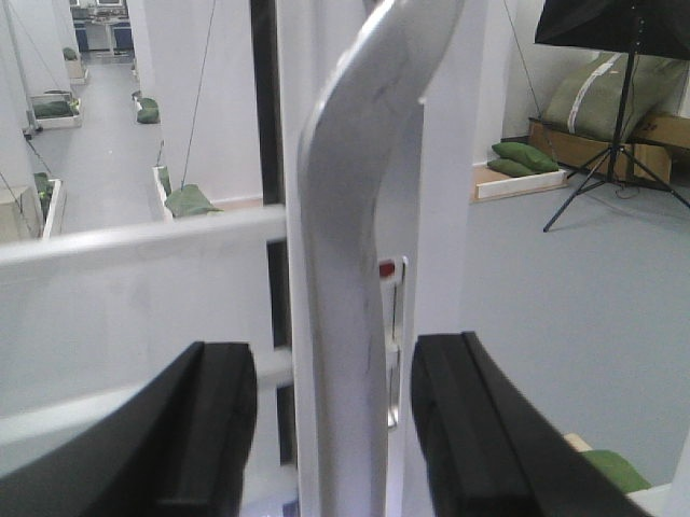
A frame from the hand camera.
(1) Estimate the camera's range to pixel (404, 43). Use inches. Answer in a sentence.
Solution: Its depth is about 5.9 inches.
(2) What depth does the camera see pixel (423, 401) at in inches? Answer in a sentence.
Solution: I'd say 4.0 inches.
(3) Out of pixel (355, 25) and pixel (163, 387), which one is the farther away? Answer in a sentence.
Solution: Pixel (355, 25) is the farther one.
(4) Guess how far pixel (141, 442) is from the lens. Use inches. Tell me briefly.
Solution: Close to 3.1 inches.
(5) How far does the camera sit from pixel (344, 68) in inches? Tell me briefly.
Solution: Close to 5.8 inches.
(6) Quick one: depth of pixel (604, 285) in inches? Tell me briefly.
Solution: Approximately 81.4 inches.
(7) Determine the distance from pixel (404, 43) to pixel (141, 442). Use inches. Tell me briefly.
Solution: Looks like 4.7 inches.
